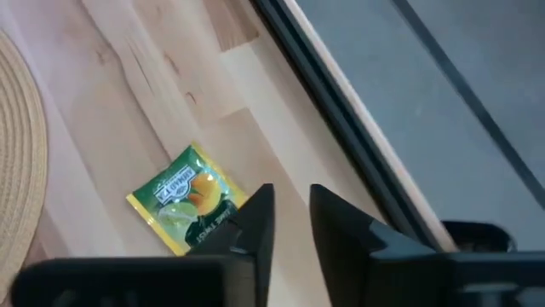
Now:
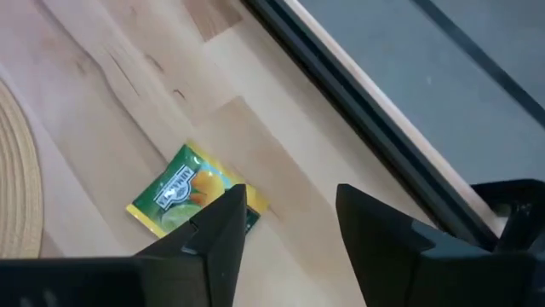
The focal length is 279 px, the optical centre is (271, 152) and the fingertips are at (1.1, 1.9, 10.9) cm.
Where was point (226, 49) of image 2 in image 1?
[241, 61]
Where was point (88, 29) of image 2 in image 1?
[112, 20]
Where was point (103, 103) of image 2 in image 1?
[117, 94]
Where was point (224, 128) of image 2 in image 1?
[228, 135]
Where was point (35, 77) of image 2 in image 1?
[54, 57]
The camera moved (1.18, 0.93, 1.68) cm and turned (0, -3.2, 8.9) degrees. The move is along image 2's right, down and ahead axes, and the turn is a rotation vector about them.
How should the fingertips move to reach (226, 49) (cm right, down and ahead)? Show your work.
Same point in image 1: (241, 61)
Lens distortion: small
Corrected for the turn = (241, 61) rotated by (0, 3.2, -8.9) degrees = (243, 66)
Parallax in x = 243 - 226 = 17 px
Pixels from centre = 243 - 271 = -28 px
Depth = (focal length × move right - pixels from centre × move ahead) / parallax = (279 × 1.18 - (-28) × 1.68) / 17 = (329.22 - (-47.04)) / 17 = 376.26 / 17 = 22.1 cm
Right of the camera = (x - centre x) × depth / focal length = (226 - 271) × 22.1 / 279 = -3.6 cm
Down from the camera = (y - centre y) × depth / focal length = (49 - 152) × 22.1 / 279 = -8.2 cm
Offset = (right, down, depth) - fingertips = (-3.6, -8.2, 22.1) - (1.1, 1.9, 10.9) = (-4.7, -10.1, 11.2) cm
Between the fingers? no
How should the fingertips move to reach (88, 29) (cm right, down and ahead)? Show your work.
Same point in image 1: (112, 20)
Lens distortion: small
Corrected for the turn = (112, 20) rotated by (0, 3.2, -8.9) degrees = (114, 48)
Parallax in x = 114 - 88 = 26 px
Pixels from centre = 114 - 271 = -157 px
Depth = (focal length × move right - pixels from centre × move ahead) / parallax = (279 × 1.18 - (-157) × 1.68) / 26 = (329.22 - (-263.76)) / 26 = 592.98 / 26 = 22.8 cm
Right of the camera ≈ -15.2 cm
Down from the camera ≈ -10.2 cm
Offset = (right, down, depth) - fingertips = (-15.2, -10.2, 22.8) - (1.1, 1.9, 10.9) = (-16.3, -12.1, 11.9) cm
Between the fingers? no
